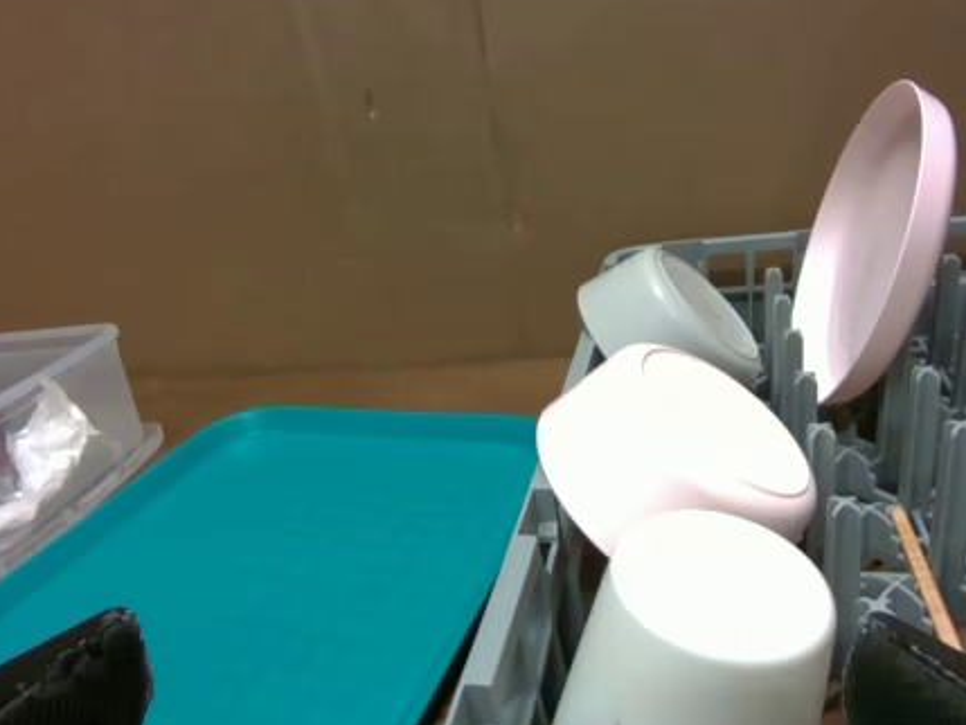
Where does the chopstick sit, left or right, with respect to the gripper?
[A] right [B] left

[A]

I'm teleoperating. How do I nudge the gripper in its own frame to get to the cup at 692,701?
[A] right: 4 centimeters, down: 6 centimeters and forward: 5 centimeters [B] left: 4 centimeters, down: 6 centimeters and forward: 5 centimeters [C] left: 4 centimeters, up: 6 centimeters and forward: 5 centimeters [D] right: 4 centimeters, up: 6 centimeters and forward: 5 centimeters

[A]

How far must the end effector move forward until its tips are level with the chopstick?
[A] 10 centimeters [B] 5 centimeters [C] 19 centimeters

[C]

